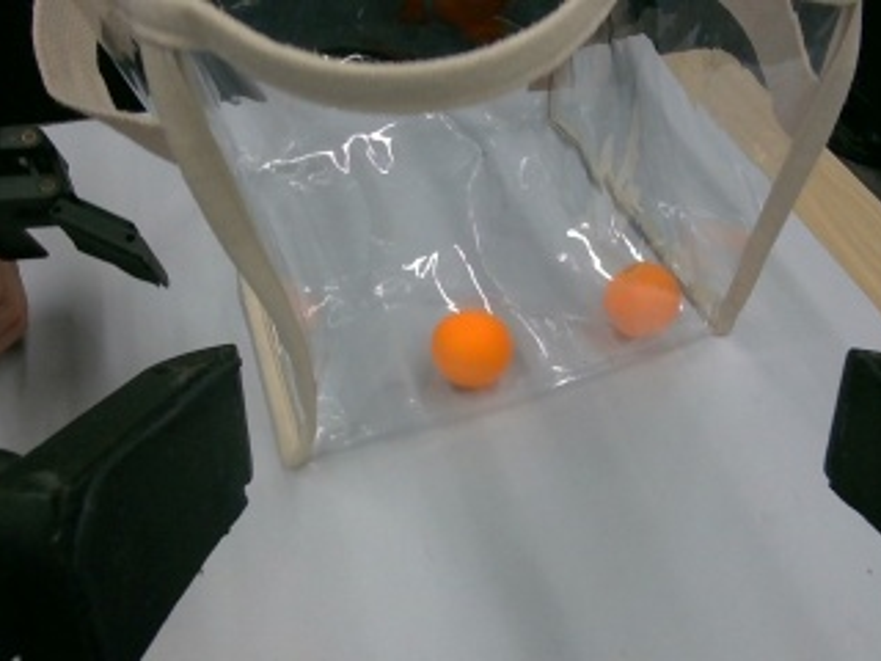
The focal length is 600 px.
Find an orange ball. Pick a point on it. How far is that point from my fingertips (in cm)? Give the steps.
Where the fingertips would meet: pixel (533, 375), depth ≈ 11.2 cm
Orange ball: pixel (472, 337), depth ≈ 28.5 cm
Ahead = object depth - fingertip depth = 28.5 - 11.2 = 17.3 cm
Right of the fingertips ≈ -1.5 cm
Down from the fingertips ≈ -0.5 cm
Distance = √(ahead² + right² + down²) = √(17.3² + (-1.5)² + (-0.5)²) = 17.4 cm
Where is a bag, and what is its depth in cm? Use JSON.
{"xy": [496, 174], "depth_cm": 39.4}
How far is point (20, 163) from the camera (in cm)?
21.7
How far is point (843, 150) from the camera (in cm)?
142.1
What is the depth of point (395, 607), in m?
0.249
